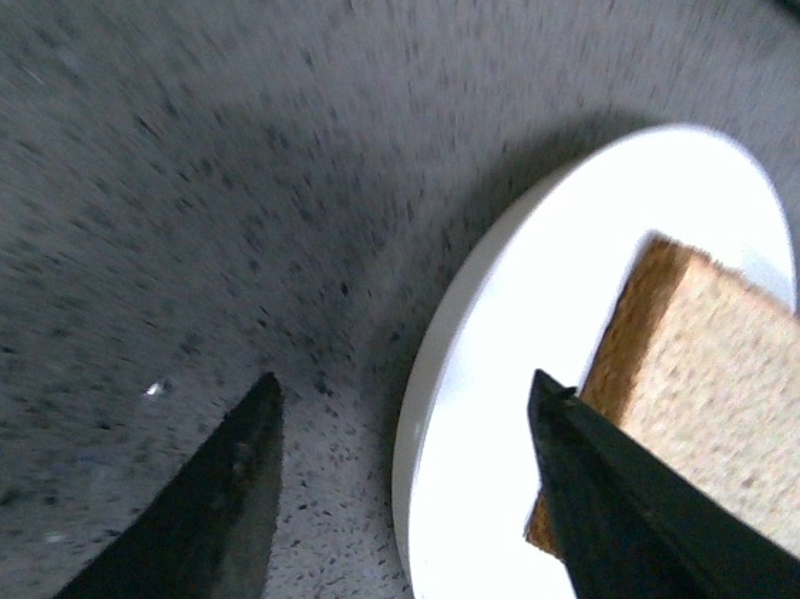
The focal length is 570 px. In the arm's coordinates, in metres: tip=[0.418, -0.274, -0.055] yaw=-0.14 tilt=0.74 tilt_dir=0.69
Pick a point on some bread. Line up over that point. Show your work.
Bread: pixel (715, 394)
Where the gripper would land: (309, 367)
Offset right in the picture: about 0.128 m
Offset up in the picture: about -0.013 m
Picture right, in the arm's axes = (cos(yaw), sin(yaw)) = (cos(-0.14), sin(-0.14)) = (0.990, -0.140)
Picture up, in the arm's axes = (-sin(yaw), cos(yaw)) = (0.140, 0.990)
Move = offset right * picture right + offset up * picture up = 0.128 * (0.990, -0.140) + (-0.013) * (0.140, 0.990) = (0.125, -0.031) m
Target = tip + move = (0.418, -0.274) + (0.125, -0.031) = (0.543, -0.305) m
Distance to move = sqrt(0.125^2 + (-0.031)^2) = 0.129 m
Lined up before the move (within 0.02 m)? 0.129 >= 0.02, so no
